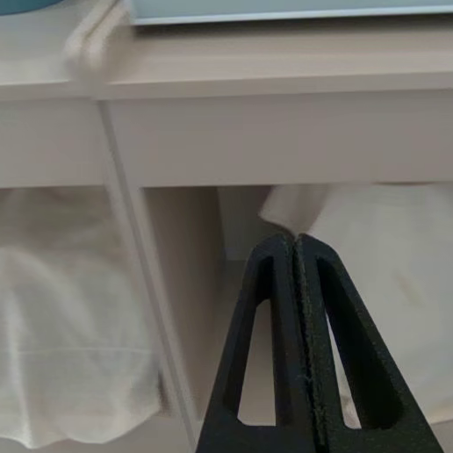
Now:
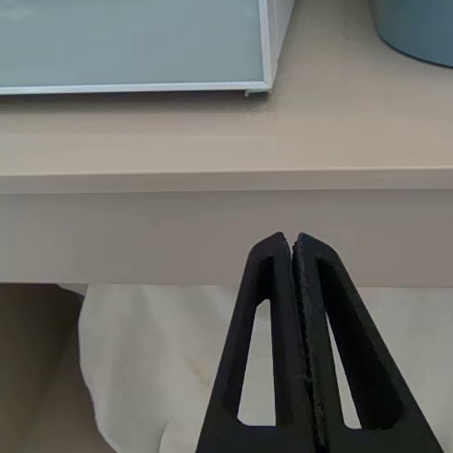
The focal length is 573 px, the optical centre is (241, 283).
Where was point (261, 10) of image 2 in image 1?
out of view
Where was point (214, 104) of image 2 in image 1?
out of view
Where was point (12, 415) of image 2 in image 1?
[202, 345]
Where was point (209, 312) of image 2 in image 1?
[430, 229]
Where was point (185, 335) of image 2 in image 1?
[402, 253]
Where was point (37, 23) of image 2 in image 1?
out of view
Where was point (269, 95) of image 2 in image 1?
out of view
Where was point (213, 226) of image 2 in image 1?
out of view
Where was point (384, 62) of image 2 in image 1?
out of view
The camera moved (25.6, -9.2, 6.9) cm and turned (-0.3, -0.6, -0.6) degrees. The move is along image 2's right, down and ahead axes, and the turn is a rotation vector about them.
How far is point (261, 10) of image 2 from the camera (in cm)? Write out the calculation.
Match in image 1: out of view, so can't triangulate
Depth by eye ≈ 34.7 cm
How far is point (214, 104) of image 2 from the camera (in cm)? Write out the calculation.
Match in image 1: out of view, so can't triangulate
Depth by eye ≈ 40.4 cm
